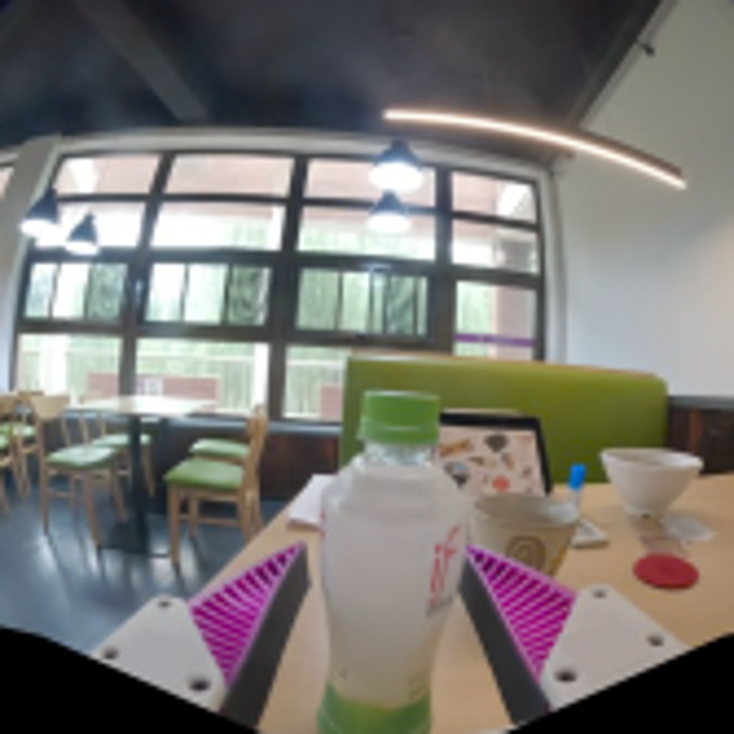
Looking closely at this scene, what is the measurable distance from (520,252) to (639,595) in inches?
136.98

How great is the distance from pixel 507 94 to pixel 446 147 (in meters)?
0.831

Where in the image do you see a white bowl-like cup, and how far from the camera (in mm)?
[652,481], 447 mm

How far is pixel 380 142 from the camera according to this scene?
9.923 ft

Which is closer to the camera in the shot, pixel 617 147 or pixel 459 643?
pixel 459 643

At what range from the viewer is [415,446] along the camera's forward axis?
0.499 feet

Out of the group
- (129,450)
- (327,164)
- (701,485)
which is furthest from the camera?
(327,164)

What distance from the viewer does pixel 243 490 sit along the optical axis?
1.766 m

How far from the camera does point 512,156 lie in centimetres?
302.7

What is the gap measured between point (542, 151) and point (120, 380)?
14.001ft

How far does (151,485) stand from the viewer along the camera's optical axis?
2.508m

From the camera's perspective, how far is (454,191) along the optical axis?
3272 millimetres

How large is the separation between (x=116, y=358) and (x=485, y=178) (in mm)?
3738

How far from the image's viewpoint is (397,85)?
2400mm

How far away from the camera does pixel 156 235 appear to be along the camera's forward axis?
2.938 m

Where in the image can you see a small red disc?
(670, 573)

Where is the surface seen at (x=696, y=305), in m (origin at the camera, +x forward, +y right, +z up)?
(1.333, 1.600, 0.349)

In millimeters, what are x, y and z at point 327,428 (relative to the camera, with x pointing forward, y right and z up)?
(3013, -316, -482)

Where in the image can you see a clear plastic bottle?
(380,577)

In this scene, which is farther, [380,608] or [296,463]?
[296,463]
